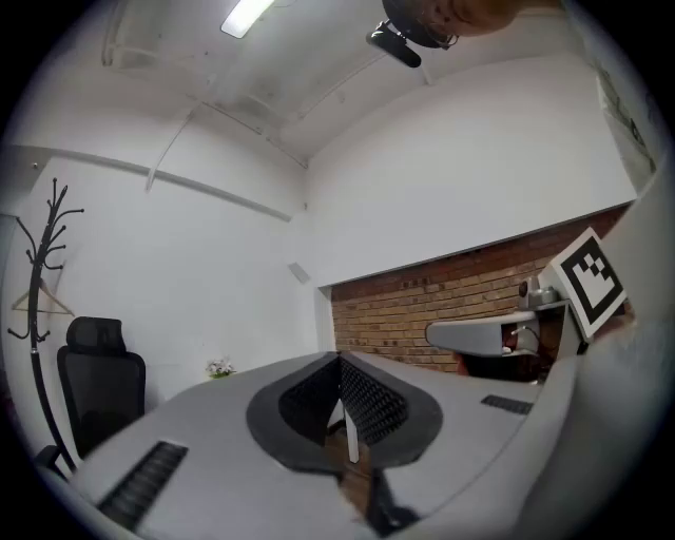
Input: Farther one, the spot at pixel 285,340 or the spot at pixel 344,169?
Output: The more distant is the spot at pixel 344,169.
Input: Depth of the spot at pixel 367,252 from the viewer?
Output: I'd say 1.24 m.
Input: Distance between the spot at pixel 371,268 and the spot at pixel 392,195 please
Output: The distance is about 0.61 m.
